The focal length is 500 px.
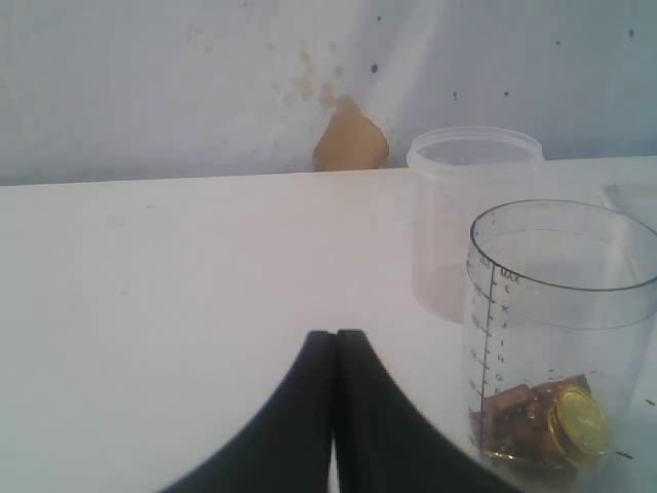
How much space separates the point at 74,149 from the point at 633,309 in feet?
2.161

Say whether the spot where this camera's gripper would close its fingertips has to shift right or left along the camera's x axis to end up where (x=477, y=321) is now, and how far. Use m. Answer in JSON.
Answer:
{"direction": "right", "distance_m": 0.069}

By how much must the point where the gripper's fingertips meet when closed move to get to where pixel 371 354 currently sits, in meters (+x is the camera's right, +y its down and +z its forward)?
(0.007, -0.006, -0.019)

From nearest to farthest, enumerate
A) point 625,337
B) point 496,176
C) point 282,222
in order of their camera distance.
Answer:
point 625,337 < point 496,176 < point 282,222

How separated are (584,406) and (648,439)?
0.318ft

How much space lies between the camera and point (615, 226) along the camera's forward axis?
0.248m

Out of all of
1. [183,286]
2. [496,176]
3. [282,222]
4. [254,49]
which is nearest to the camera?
[496,176]

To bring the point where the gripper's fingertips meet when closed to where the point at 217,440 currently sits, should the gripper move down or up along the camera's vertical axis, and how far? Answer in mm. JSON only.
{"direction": "down", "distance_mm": 93}

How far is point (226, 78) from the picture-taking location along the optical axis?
0.628 m

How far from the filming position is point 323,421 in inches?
3.14

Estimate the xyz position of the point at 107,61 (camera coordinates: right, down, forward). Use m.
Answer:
(-0.263, -0.195, 0.612)

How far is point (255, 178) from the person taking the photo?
64.0 centimetres

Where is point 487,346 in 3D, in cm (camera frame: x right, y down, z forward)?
(7.4, 5.7, 23.5)

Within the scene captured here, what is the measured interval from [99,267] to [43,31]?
0.320m

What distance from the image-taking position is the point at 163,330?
38.2 centimetres

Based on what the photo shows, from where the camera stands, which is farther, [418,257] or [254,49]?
[254,49]

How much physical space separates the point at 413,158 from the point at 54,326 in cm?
29.8

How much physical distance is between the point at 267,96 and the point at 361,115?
0.408 feet

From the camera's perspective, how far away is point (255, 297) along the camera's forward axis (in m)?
0.414

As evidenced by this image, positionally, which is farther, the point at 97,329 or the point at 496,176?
the point at 97,329

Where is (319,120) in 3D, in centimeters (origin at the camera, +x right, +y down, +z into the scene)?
(-0.9, -13.5, 66.1)

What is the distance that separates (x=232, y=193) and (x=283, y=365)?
0.973 feet

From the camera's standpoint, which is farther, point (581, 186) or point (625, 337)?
point (581, 186)

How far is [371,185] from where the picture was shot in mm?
608

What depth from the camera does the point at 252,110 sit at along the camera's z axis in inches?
25.51

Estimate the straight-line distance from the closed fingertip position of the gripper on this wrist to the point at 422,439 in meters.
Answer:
0.048

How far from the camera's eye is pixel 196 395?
324 mm
